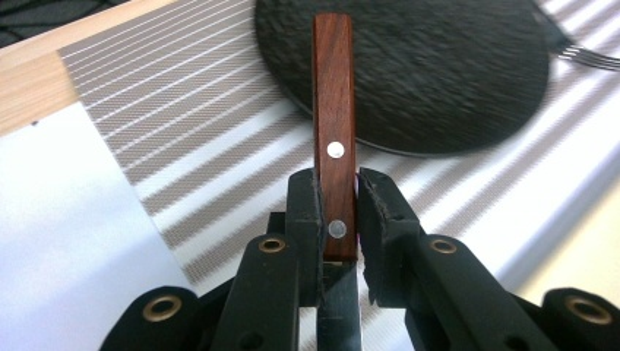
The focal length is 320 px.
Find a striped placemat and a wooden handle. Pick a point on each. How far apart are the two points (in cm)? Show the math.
Striped placemat: at (205, 132), depth ≈ 19.7 cm
Wooden handle: at (332, 54), depth ≈ 10.2 cm
Offset across the image ≈ 7.3 cm
Depth offset = 19.7 - 10.2 = 9.5 cm
Distance = √(offset across the image² + depth offset²) = √(7.3² + 9.5²) = 12.0 cm
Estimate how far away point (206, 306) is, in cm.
6.2
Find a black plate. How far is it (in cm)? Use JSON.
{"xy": [451, 54], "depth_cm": 22.8}
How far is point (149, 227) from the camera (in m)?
0.172
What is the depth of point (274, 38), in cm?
20.5
